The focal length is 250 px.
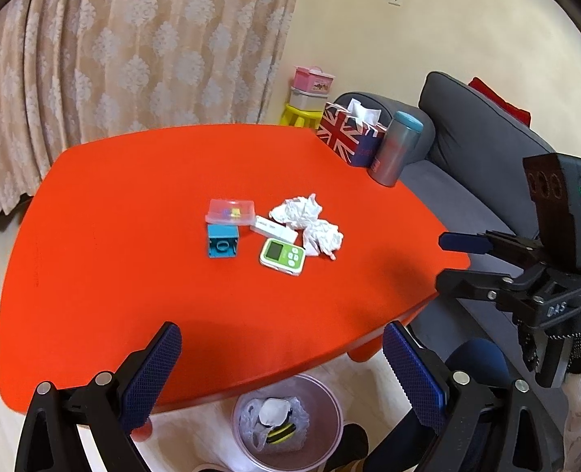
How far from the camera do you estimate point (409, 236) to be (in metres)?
0.386

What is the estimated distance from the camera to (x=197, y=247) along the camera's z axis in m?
0.263

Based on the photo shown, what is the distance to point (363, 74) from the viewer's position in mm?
1339

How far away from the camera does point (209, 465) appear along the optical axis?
37.2 centimetres

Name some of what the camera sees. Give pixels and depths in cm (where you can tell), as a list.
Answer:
- flag tissue box [348, 139]: 50.8 cm
- green timer [283, 257]: 27.4 cm
- blue block [221, 246]: 25.7 cm
- grey sofa [481, 153]: 77.0 cm
- white stick [274, 229]: 30.1 cm
- clear trash bin [287, 428]

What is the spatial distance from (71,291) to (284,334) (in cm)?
22.6

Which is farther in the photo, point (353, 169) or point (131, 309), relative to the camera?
point (353, 169)

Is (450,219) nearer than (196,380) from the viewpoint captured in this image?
No

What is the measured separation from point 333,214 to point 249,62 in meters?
1.235

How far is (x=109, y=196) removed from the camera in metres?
0.284

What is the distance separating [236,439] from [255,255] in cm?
32.9

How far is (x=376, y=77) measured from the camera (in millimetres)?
1299

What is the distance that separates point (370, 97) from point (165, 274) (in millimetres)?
672

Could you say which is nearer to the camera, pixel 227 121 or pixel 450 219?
pixel 450 219

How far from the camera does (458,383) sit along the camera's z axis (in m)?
0.057

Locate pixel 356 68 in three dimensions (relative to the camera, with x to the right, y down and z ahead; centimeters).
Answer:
(44.1, -112.0, 134.4)

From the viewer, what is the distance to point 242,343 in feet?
0.649

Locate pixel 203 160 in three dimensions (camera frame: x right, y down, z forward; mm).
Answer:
(-148, -133, 400)
